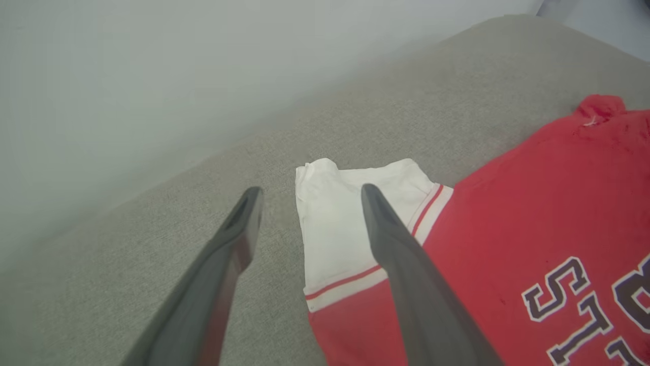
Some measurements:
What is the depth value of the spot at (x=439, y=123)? 30.5cm
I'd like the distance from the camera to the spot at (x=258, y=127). 52.6cm
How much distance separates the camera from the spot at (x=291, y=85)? 50.2cm
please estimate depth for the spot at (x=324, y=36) 46.8cm
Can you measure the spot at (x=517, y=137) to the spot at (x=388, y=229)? 29.2cm
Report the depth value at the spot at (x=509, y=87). 33.3cm
